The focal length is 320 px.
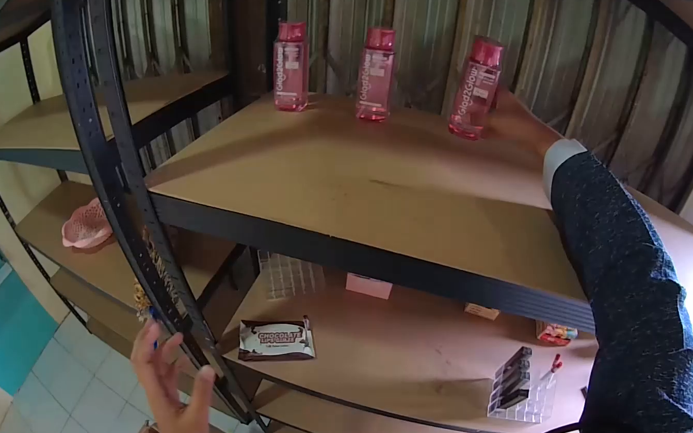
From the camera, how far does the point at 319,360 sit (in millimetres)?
593

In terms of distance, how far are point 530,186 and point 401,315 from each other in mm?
426

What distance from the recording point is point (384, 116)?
514 mm

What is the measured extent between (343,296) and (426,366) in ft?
0.833

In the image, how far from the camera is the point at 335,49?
2.426 ft

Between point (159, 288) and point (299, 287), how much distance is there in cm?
33.0

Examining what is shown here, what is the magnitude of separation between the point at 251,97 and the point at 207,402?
62.6 cm

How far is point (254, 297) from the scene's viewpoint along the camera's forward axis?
2.329 feet

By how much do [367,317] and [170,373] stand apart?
472mm

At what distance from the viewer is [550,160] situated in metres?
0.305

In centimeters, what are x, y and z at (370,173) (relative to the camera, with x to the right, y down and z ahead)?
(2.9, -5.3, 38.6)

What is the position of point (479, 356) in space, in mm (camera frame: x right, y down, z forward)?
(308, 310, 627)

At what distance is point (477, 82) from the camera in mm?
412

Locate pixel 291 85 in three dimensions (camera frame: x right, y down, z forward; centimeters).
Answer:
(-9.4, -23.3, 51.9)

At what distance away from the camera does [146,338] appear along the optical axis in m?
0.244

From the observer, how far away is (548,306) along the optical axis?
0.882ft

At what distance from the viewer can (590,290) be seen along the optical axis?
0.769 ft

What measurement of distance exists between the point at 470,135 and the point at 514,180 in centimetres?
9.7

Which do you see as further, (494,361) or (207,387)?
(494,361)
